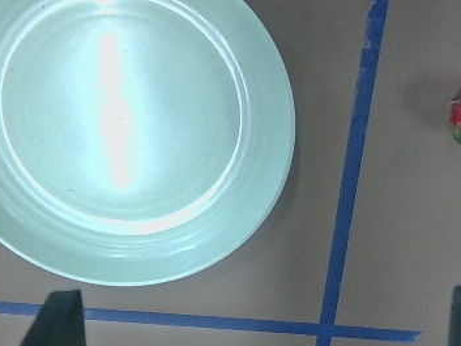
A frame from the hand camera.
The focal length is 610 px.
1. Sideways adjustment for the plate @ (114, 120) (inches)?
3.0 inches to the left, approximately.
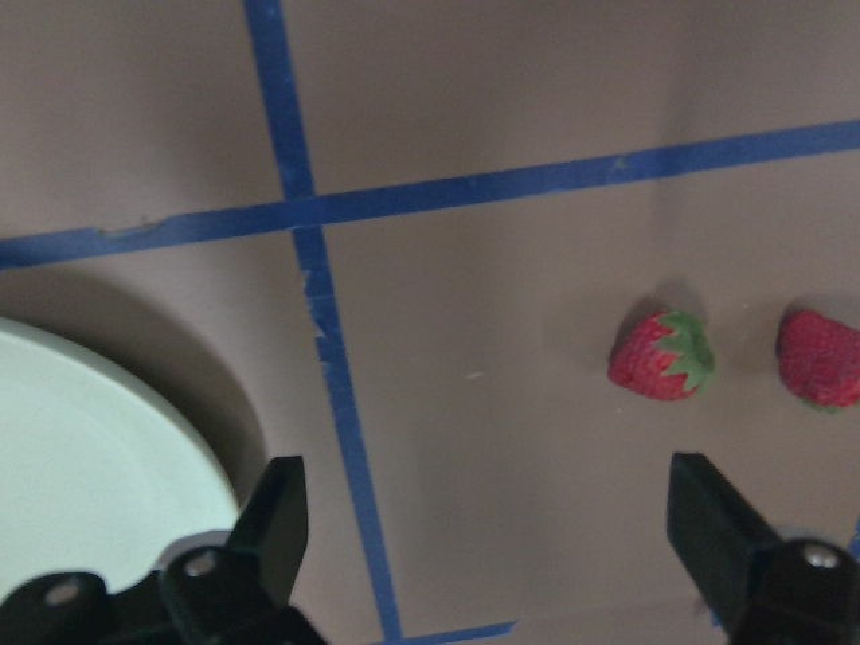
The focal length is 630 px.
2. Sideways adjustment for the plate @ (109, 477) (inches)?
5.4 inches to the left, approximately.
